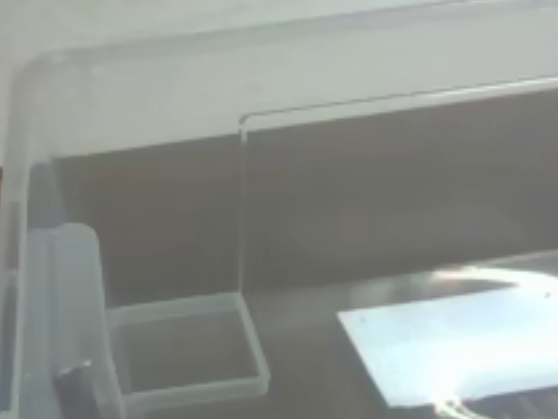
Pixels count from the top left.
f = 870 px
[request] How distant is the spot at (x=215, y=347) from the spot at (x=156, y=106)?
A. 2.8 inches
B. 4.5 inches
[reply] B
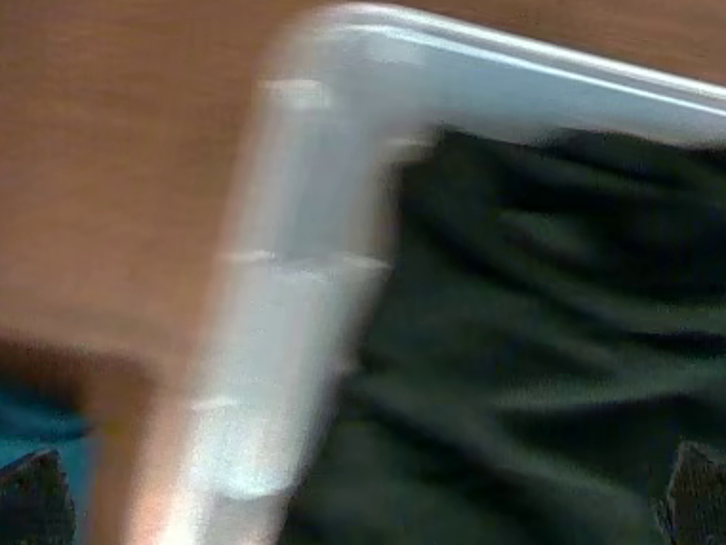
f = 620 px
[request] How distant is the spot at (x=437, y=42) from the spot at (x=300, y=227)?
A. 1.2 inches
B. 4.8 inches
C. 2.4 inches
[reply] B
